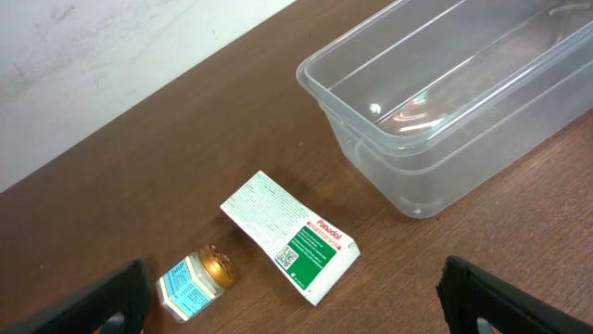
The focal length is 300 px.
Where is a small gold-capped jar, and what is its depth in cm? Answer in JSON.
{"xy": [198, 279], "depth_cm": 22.3}
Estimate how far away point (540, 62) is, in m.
0.171
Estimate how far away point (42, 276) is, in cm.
35.1
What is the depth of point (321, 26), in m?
0.491
